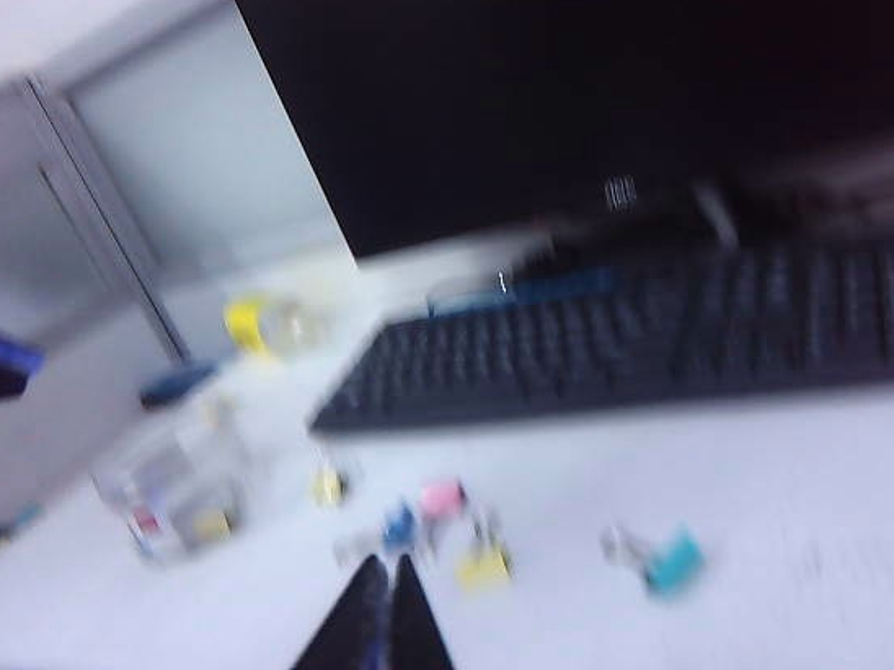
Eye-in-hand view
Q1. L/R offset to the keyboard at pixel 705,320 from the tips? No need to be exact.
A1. 6 inches to the right

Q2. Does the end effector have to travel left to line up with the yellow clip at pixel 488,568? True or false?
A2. false

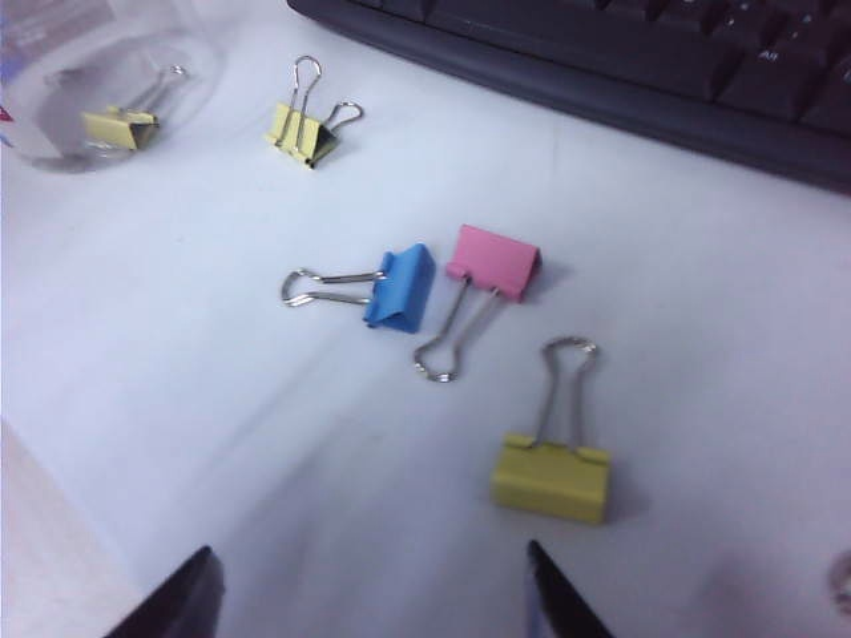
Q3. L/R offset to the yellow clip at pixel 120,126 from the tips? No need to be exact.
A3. 5 inches to the left

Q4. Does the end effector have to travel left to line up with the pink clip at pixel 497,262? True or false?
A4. false

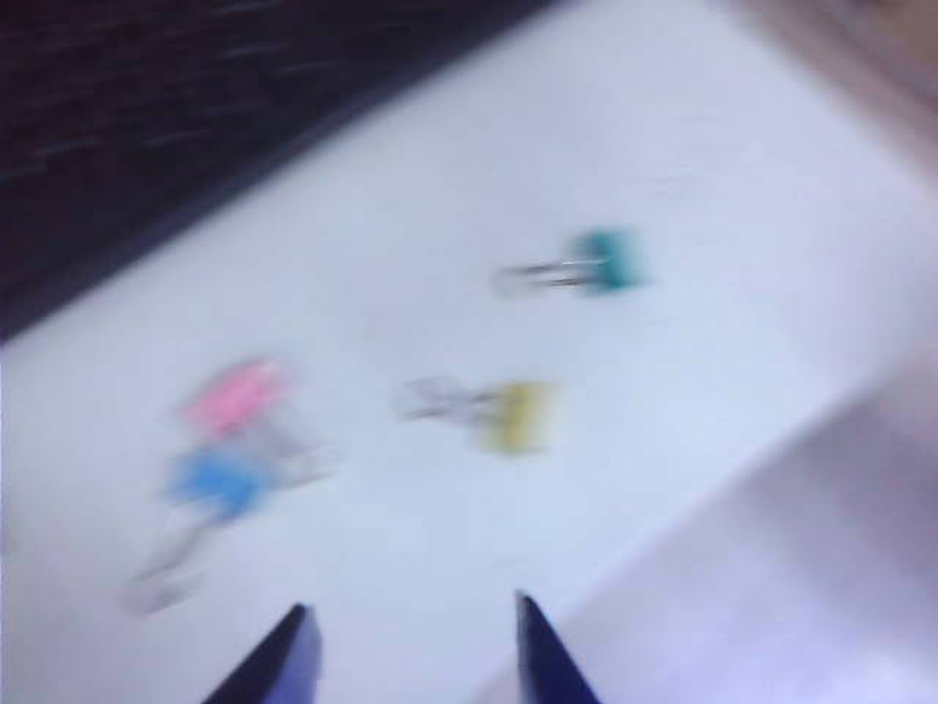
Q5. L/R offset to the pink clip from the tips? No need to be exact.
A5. 3 inches to the left

